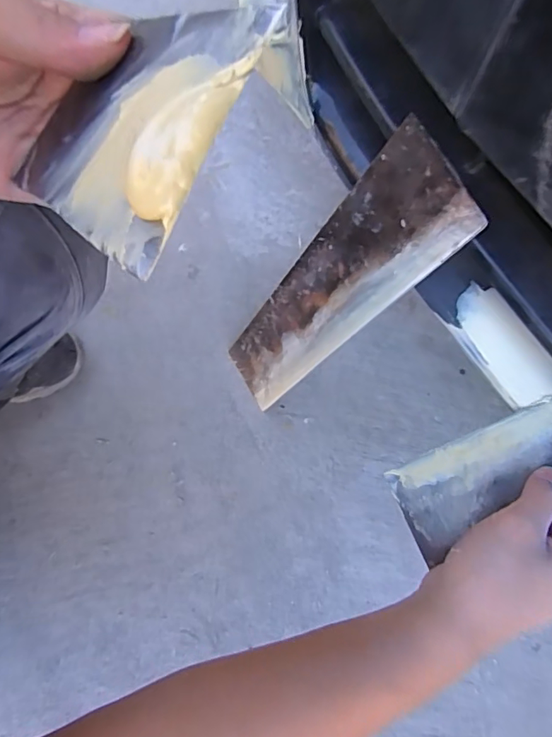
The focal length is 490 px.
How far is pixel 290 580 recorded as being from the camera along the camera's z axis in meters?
0.552

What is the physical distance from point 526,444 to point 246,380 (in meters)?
0.341

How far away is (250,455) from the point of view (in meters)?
0.592

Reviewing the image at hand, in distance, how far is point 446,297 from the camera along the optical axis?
377 millimetres

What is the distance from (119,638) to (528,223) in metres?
0.556

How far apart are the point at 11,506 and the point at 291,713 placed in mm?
436

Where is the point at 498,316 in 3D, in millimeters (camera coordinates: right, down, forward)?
(166, -38, 367)

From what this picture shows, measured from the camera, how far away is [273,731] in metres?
0.261

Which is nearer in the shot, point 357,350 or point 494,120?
point 494,120

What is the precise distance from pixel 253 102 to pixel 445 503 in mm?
615

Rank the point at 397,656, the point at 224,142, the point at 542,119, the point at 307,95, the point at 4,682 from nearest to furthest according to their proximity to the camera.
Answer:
1. the point at 542,119
2. the point at 397,656
3. the point at 307,95
4. the point at 4,682
5. the point at 224,142

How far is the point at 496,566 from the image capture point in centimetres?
28.0

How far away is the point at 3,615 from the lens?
53.9cm

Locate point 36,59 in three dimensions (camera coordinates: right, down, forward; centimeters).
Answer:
(-8.4, -10.9, 17.4)

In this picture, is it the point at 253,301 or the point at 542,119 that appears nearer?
the point at 542,119

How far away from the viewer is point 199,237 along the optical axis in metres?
0.664

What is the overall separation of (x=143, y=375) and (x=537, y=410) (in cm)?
44.0

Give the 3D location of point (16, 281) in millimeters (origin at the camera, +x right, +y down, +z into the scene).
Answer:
(-128, -43, 241)

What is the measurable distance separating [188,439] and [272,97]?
0.502 m

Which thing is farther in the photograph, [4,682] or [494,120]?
[4,682]

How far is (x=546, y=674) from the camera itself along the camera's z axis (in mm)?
542

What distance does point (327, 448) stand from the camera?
597 millimetres

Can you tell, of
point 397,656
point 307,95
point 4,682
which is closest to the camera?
point 397,656
